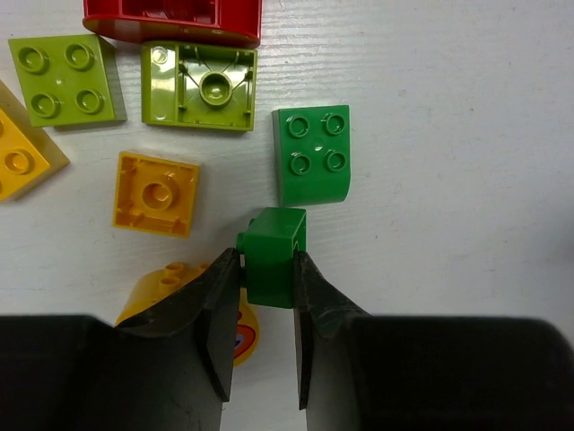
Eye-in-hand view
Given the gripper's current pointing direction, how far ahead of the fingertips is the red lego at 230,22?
49mm

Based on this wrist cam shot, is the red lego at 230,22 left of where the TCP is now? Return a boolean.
true

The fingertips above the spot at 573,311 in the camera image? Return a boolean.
true

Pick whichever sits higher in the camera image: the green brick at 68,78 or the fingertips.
the green brick at 68,78

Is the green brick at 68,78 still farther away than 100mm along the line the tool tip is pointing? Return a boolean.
false

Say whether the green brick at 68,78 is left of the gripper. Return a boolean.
true

